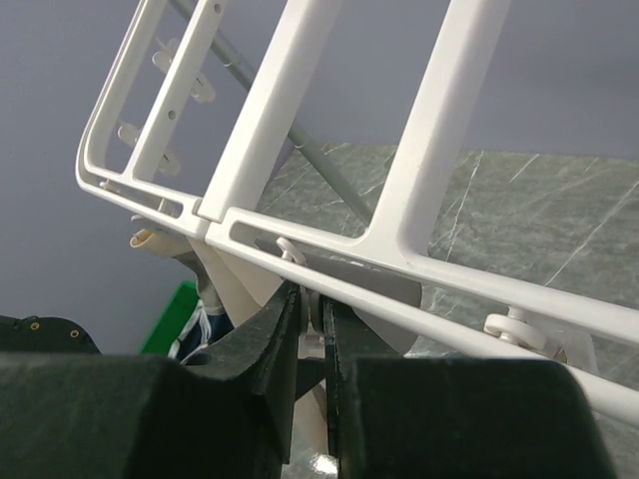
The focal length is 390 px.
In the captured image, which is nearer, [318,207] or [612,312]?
[612,312]

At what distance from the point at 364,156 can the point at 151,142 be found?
0.675m

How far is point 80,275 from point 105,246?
7.6 centimetres

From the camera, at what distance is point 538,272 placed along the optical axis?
50.4cm

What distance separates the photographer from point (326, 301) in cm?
11.9

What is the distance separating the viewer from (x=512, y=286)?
83 millimetres

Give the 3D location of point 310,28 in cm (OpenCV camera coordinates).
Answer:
(-0.7, -9.0, 16.7)

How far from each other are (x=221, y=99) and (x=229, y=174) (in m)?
0.854

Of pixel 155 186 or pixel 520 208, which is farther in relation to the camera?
pixel 520 208

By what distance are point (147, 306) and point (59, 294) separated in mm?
180

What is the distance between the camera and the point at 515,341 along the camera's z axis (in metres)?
0.086

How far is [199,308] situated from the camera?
0.841 m

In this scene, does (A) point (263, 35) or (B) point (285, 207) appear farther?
(B) point (285, 207)

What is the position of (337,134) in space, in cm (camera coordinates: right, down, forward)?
(2.6, -24.5, 92.7)

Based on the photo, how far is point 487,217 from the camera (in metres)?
0.594

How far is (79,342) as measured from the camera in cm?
24.3

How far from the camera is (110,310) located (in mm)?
866

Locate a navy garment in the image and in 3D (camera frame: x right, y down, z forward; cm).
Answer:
(205,324), at (-24.3, 17.3, 78.0)
